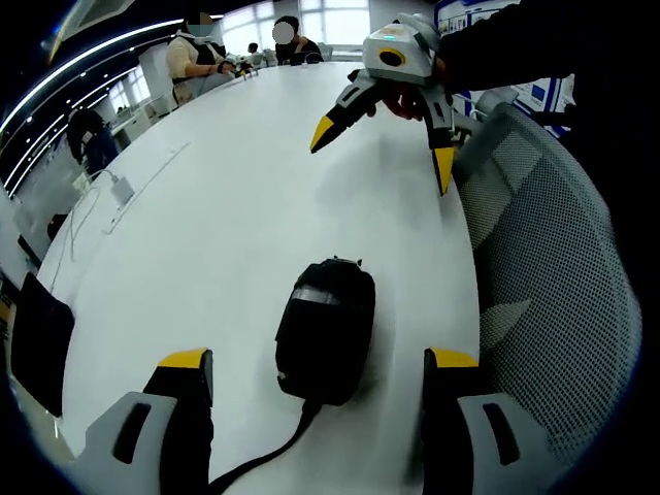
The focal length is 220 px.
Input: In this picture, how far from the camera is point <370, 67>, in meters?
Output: 0.17 m
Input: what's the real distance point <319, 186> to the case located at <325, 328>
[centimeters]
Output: 22 cm
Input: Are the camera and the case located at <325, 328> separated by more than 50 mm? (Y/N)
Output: Y
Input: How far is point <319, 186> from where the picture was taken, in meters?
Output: 0.28 m
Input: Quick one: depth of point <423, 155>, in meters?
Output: 0.32 m
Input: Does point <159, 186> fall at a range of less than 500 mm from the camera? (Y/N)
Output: Y
